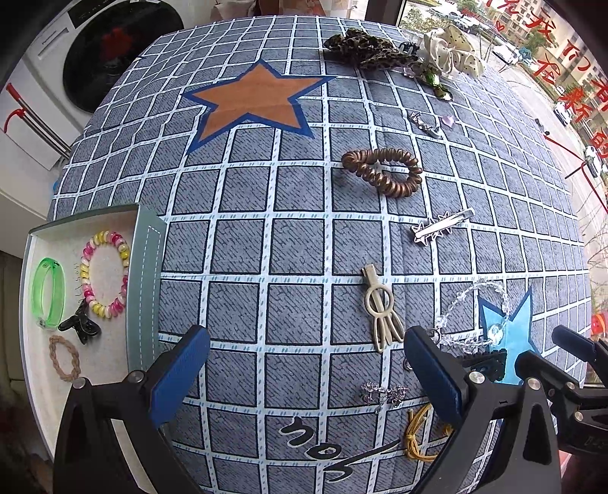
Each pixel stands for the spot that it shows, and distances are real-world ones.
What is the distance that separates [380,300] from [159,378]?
0.126m

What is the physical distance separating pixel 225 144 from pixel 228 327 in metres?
0.142

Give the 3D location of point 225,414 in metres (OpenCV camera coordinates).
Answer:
(-0.053, 0.101, 0.123)

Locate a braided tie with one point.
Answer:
(65,359)

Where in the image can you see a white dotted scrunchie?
[452,53]

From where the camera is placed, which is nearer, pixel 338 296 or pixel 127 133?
pixel 338 296

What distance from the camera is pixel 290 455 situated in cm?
11.7

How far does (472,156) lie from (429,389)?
0.221 m

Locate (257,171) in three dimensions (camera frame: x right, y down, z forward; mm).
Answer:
(-36, -65, 162)

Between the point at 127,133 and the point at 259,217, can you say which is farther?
the point at 127,133

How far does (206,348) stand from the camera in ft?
0.330

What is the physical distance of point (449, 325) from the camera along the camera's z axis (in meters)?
0.139

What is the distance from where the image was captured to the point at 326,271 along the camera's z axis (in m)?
0.147

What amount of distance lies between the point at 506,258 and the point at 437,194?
8.9cm

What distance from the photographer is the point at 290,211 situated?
0.508 ft

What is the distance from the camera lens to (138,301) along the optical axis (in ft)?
0.370

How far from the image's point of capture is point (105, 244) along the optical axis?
5.54 inches

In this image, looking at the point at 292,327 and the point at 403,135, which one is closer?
the point at 292,327

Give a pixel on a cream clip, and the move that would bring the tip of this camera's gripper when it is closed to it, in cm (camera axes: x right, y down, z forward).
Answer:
(380,308), offset (4.6, -0.4, 0.8)

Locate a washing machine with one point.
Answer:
(114,49)

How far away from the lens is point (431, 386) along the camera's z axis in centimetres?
7.4

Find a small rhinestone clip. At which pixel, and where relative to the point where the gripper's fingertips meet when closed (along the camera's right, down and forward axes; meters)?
(384, 393), offset (0.051, 0.052, -0.002)

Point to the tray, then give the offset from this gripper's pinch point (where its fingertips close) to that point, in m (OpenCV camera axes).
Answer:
[146, 289], offset (-0.101, -0.016, -0.008)
